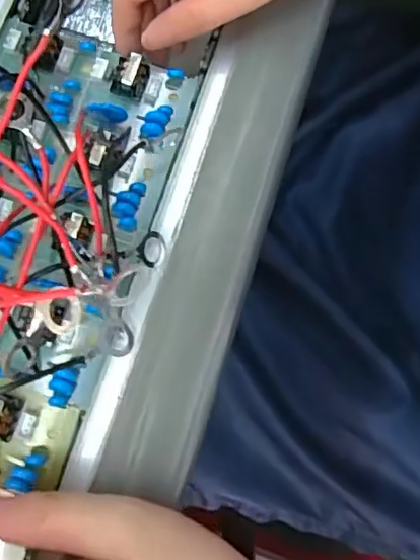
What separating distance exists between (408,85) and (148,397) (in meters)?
0.304

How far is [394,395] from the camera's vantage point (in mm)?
395

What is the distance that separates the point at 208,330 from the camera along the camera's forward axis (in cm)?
26.4

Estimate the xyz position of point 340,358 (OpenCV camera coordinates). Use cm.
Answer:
(7.7, 4.2, 40.7)

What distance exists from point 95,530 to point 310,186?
0.302 m

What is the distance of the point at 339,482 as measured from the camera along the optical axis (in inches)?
16.65

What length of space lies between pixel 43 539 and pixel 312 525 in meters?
0.272

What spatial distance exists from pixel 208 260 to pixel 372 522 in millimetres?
249

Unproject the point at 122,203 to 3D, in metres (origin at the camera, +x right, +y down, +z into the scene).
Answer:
(-0.040, -0.035, 0.260)

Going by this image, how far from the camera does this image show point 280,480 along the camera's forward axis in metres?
0.442

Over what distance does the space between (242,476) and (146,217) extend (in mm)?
228

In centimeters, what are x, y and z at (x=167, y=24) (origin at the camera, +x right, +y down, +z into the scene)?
(-1.8, -11.5, 24.9)

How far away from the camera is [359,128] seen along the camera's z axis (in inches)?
17.31

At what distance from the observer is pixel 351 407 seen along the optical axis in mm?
397

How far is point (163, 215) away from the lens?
0.884 ft

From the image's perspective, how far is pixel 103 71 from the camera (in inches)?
10.44

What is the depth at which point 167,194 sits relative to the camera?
271mm
